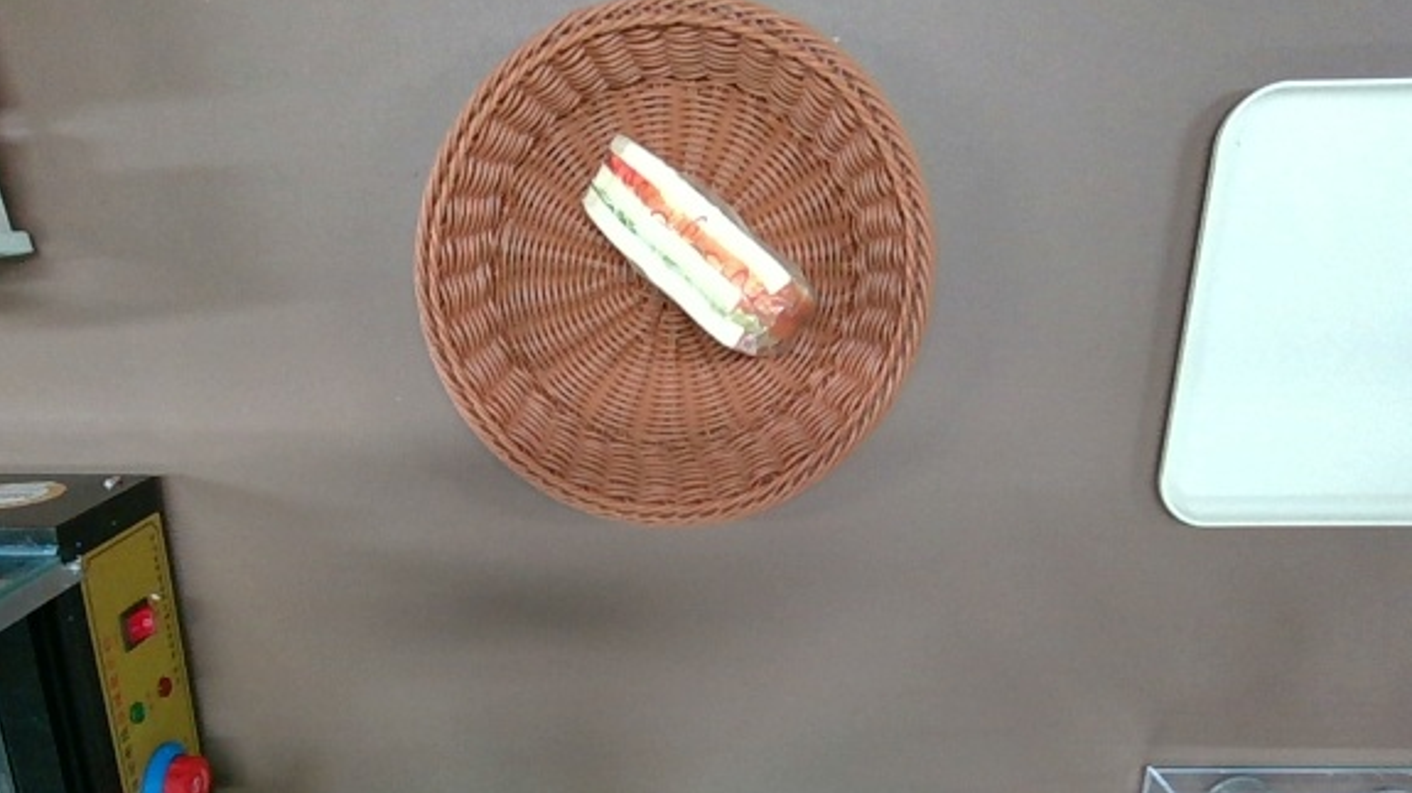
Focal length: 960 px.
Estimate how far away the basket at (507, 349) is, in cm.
53.8
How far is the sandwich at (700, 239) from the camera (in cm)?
48.5
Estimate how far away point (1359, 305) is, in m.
0.58
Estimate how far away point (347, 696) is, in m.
0.70
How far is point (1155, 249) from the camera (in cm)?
57.5
